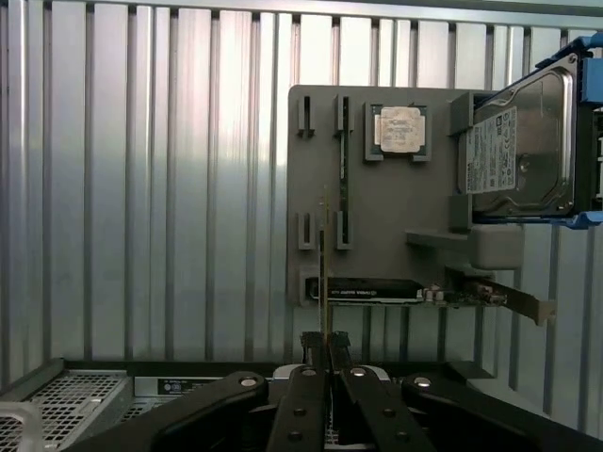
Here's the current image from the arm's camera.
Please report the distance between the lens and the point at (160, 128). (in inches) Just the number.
14.3
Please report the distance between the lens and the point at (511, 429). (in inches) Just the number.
3.1
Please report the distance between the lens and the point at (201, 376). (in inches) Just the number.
13.9
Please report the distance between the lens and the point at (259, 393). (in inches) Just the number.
3.8
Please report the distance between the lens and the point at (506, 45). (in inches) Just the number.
14.9
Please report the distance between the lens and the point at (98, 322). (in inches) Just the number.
14.2
